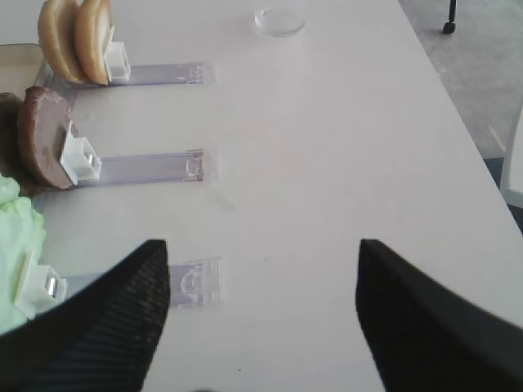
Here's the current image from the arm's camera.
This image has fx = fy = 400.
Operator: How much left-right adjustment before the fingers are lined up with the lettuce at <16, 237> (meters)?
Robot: Left by 0.155 metres.
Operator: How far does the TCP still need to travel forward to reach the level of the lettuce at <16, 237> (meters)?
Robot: Roughly 0.121 metres.
